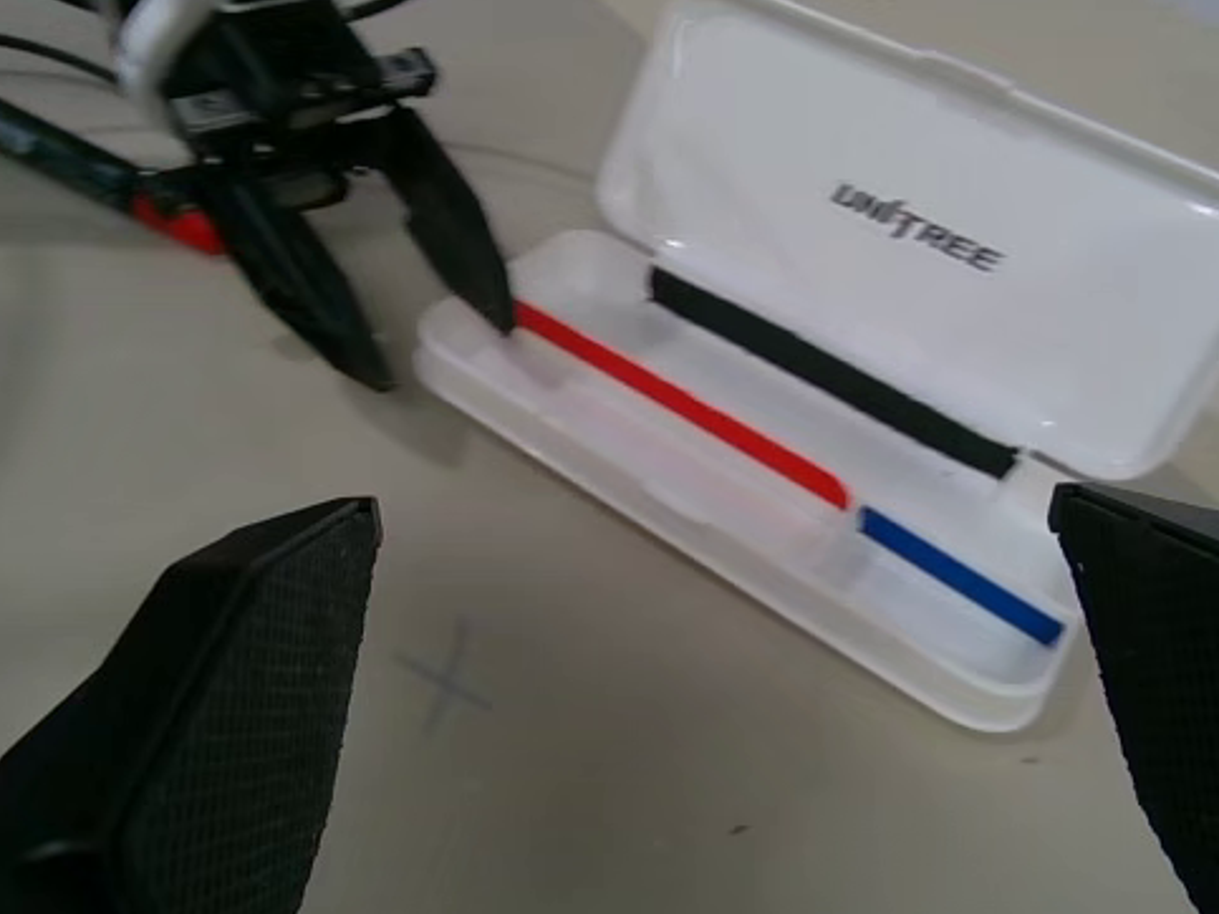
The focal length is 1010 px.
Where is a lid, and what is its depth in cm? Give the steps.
Pixel: (1025, 266)
Opposite edges: (876, 371), (1003, 82)
Size in pixels = sqrt((1003 - 876)**2 + (371 - 82)**2) = 316 px
Physical size ~ 9.3 cm
Distance = focal length * physical size / size in pixels = 1010 * 9.3 / 316 = 29.7 cm
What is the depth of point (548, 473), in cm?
28.9
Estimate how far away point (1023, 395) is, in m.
0.310
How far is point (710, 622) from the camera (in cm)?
25.8
